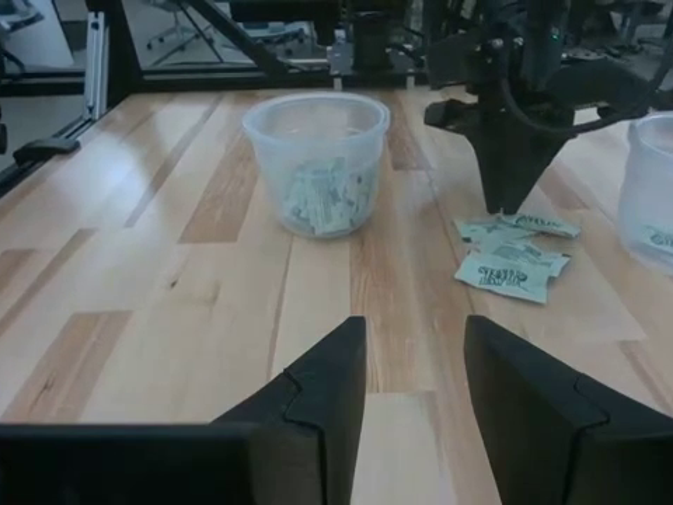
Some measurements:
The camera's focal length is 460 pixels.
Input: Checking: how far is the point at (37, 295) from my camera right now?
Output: About 32.2 cm.
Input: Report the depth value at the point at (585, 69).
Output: About 27.4 cm.
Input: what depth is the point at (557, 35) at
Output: About 27.6 cm.
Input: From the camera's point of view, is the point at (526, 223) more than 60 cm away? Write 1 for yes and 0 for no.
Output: 0
